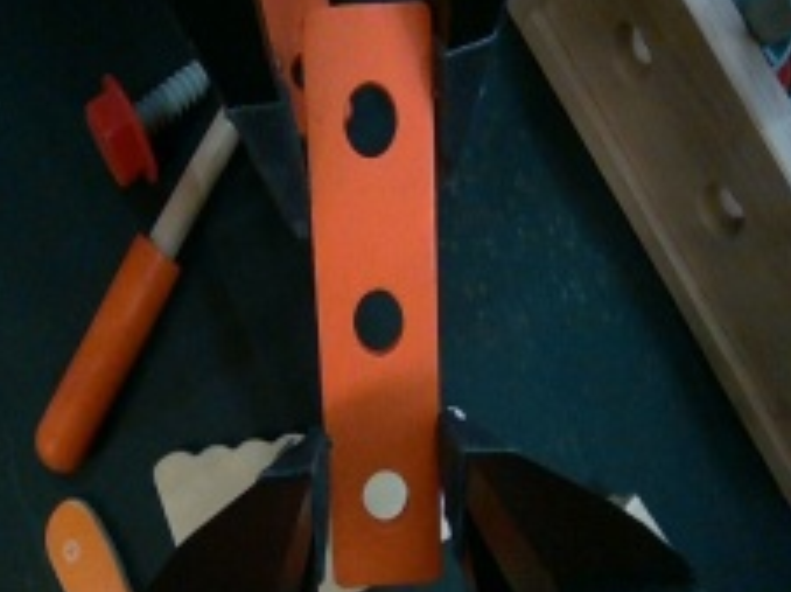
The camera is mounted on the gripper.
[request] how wide the orange strip at (x=372, y=218) is?
[A] 2.8 cm
[B] 1.3 cm
[reply] [A]
